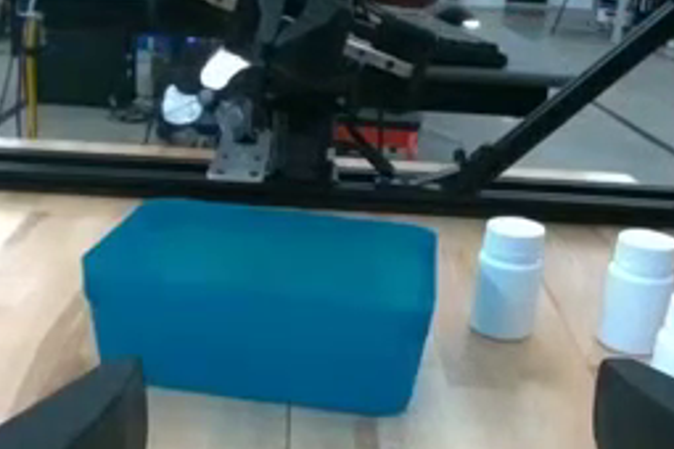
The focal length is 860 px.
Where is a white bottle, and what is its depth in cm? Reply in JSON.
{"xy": [511, 254], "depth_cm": 54.9}
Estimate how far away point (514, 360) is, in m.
0.540
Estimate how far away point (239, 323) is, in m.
0.458
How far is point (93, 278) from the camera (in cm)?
45.8
